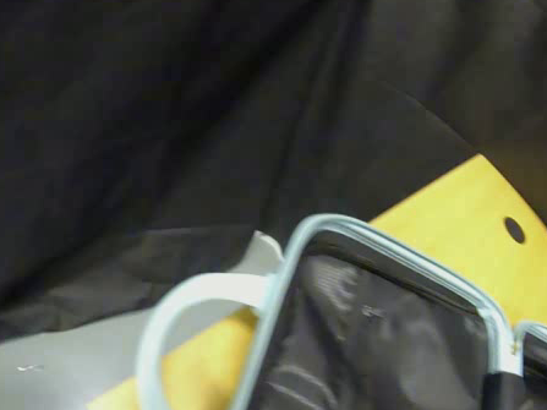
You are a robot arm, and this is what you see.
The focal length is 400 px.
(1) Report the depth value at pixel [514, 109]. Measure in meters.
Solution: Roughly 0.584 m.
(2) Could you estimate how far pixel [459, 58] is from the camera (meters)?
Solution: Roughly 0.609 m.
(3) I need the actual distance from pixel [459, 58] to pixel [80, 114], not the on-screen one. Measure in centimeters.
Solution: Roughly 61.5 cm.
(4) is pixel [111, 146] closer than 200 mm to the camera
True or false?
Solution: False.
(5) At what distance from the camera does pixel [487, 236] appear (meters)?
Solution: Roughly 0.510 m.
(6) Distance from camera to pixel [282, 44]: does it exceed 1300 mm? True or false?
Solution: False.
